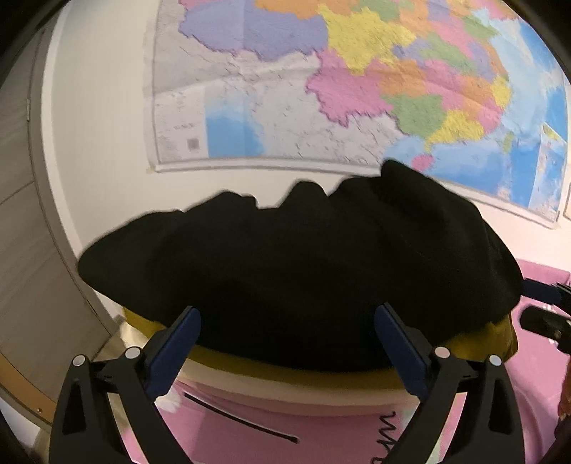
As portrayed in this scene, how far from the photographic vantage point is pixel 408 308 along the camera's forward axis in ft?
0.374

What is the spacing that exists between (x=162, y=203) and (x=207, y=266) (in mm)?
388

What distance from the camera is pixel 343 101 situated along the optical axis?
0.255 meters

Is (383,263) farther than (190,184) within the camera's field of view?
No

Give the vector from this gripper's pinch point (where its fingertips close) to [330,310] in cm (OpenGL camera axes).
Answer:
(2.5, -0.1, 1.4)

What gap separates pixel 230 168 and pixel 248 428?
1.208 ft

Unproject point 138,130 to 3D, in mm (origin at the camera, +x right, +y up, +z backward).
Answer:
(-323, 252, -349)

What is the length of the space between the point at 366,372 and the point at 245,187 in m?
0.329

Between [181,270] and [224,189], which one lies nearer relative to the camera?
[181,270]

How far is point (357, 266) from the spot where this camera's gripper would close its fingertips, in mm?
50

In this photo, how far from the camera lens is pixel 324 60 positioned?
0.743 ft

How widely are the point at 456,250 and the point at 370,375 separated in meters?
0.109

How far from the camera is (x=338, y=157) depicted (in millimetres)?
301

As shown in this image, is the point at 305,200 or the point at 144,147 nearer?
the point at 305,200

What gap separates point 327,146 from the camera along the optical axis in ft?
0.972

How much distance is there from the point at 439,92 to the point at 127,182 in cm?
67.0

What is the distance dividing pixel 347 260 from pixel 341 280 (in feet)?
0.054

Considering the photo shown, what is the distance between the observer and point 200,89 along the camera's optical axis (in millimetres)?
285

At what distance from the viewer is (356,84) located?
0.772 ft

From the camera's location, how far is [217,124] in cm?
31.5

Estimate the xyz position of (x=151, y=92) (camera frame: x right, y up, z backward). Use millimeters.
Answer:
(-272, 307, -298)

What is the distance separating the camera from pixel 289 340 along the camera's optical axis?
116mm

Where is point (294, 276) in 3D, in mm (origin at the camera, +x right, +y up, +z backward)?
(5, -19, -133)

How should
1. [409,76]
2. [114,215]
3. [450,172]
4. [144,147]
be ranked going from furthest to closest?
1. [114,215]
2. [144,147]
3. [450,172]
4. [409,76]

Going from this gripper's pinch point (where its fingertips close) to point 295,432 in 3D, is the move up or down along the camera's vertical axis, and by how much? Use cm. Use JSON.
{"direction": "down", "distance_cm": 13.2}

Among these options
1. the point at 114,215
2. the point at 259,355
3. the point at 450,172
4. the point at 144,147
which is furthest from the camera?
the point at 114,215

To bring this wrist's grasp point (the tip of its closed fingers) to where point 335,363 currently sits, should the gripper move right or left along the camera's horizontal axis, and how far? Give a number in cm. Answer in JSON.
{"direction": "right", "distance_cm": 3.0}
